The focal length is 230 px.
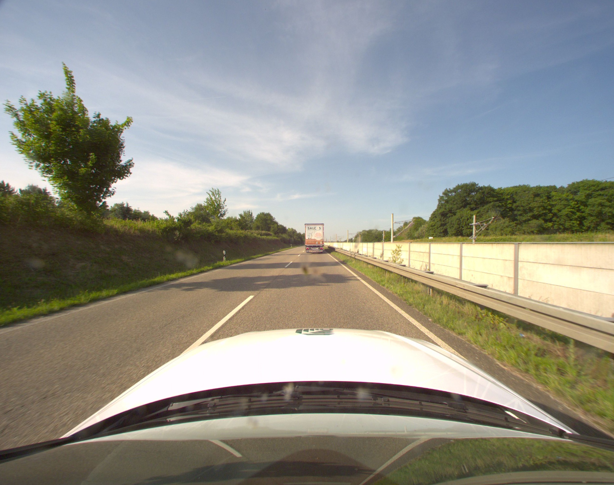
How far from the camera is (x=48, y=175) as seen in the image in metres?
11.1

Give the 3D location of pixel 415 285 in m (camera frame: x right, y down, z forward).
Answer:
(3.27, 1.38, 7.20)

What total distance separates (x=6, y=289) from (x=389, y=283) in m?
11.5

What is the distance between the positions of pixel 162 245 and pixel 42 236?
6.77m

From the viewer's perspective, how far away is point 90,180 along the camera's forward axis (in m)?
11.5

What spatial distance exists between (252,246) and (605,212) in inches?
4085

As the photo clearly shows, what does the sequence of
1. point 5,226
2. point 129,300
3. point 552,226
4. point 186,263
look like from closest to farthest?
point 129,300 < point 5,226 < point 186,263 < point 552,226

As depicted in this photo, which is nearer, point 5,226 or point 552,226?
point 5,226

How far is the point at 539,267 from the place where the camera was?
1208cm

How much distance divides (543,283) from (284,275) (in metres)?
13.3

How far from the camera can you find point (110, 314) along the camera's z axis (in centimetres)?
498

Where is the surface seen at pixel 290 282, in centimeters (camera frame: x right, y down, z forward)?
(-81, 158, 897)

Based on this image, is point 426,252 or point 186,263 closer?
point 186,263

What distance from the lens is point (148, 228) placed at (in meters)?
17.0

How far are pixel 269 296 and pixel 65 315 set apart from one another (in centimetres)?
437

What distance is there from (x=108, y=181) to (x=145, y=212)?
70.5 m

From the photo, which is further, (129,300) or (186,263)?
(186,263)

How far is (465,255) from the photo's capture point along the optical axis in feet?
59.3

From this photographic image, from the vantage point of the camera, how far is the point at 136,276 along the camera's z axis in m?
10.9

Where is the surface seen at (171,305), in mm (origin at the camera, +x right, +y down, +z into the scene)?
(-3426, 1561, 5626)

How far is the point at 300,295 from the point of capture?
6520mm

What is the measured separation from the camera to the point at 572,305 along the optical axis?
10.5 meters

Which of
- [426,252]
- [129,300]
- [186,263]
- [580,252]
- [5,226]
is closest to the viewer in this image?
[129,300]
